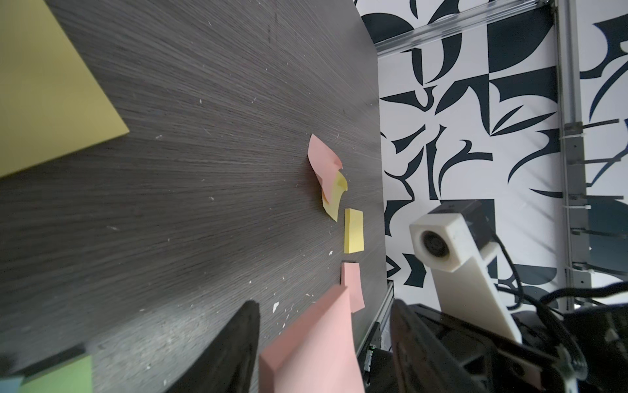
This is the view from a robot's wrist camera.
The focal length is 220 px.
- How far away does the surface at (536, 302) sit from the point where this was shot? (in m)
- Depth: 0.179 meters.
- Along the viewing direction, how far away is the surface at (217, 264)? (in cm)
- 17.4 centimeters, roughly.
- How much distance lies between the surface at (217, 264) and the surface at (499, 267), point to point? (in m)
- About 0.749 meters.
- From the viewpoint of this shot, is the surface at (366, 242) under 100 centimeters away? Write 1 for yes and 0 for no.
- 1
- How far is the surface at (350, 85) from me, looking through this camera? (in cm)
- 46.9 centimeters.
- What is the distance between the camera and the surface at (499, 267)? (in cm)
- Its depth is about 61.7 centimeters.
